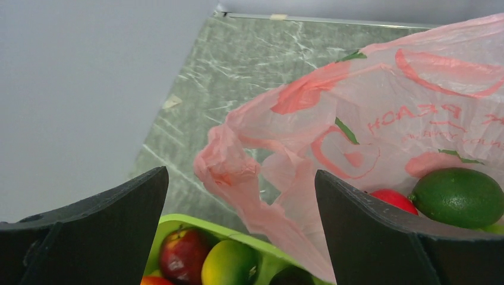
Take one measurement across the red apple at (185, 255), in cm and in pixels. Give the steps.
Real span ≈ 5.9 cm
Edges: (160, 248), (204, 261)
Span in the image = sqrt((204 - 160)^2 + (261 - 248)^2) = 46 px
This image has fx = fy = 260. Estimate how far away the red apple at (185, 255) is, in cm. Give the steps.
Depth = focal length * real span / span in the image = 260 * 5.9 / 46 = 33.3 cm
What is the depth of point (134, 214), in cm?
10.7
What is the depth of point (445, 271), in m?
0.053
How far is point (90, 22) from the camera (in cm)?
35.3
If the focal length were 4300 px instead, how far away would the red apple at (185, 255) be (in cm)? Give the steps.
Depth = focal length * real span / span in the image = 4300 * 5.9 / 46 = 551.5 cm
